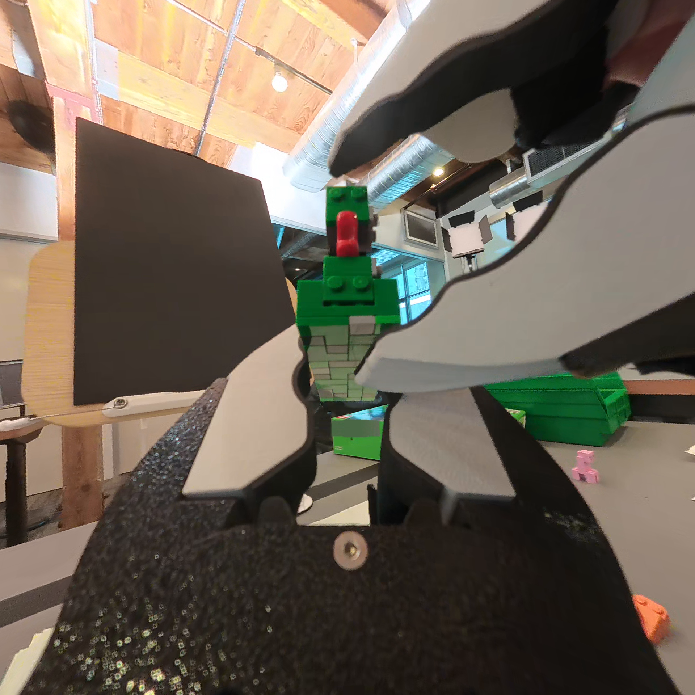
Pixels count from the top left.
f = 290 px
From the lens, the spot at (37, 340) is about 31cm away.
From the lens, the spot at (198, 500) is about 6cm away.
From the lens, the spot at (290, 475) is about 7cm away.
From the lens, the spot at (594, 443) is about 52cm away.
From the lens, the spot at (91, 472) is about 185cm away.
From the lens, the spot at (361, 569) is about 5cm away.
